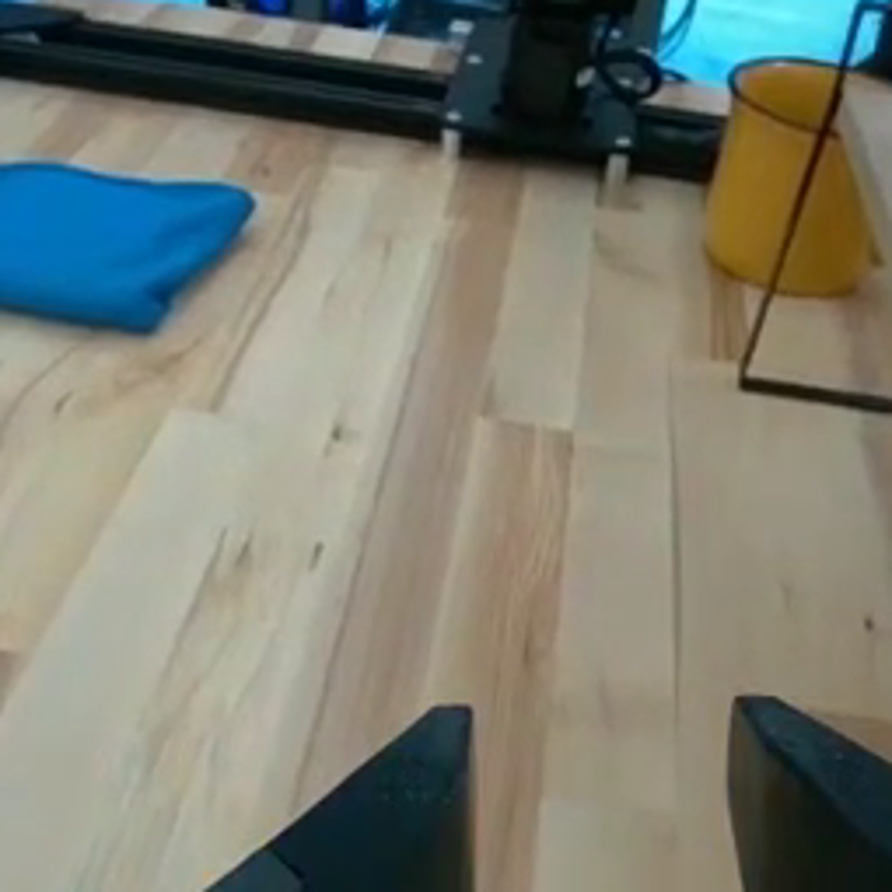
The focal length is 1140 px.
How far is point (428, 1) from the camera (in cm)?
297.7
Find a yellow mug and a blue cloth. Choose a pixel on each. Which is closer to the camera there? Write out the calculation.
Yellow mug: pixel (781, 89), depth ≈ 62.3 cm
Blue cloth: pixel (57, 243), depth ≈ 55.5 cm
Compare the depths: 55.5 < 62.3
Closer: blue cloth
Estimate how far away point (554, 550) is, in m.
0.455
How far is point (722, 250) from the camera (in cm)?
64.6
